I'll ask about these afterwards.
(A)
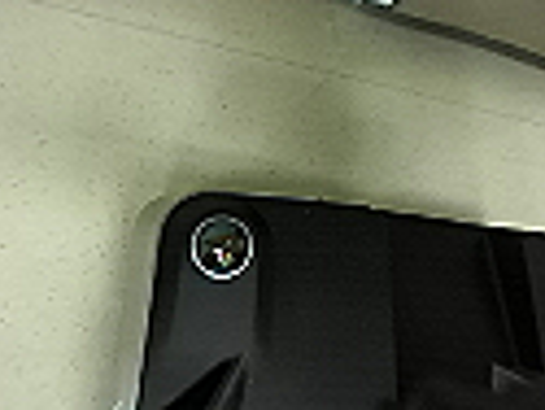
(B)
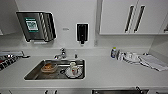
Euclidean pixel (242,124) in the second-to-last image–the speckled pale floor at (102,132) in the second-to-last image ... 21.6 cm
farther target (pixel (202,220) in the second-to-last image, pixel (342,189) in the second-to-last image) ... pixel (342,189) in the second-to-last image
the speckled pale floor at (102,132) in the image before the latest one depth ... 62.2 cm
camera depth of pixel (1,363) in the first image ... 54.1 cm
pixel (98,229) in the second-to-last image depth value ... 59.6 cm
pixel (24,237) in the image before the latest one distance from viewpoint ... 57.3 cm
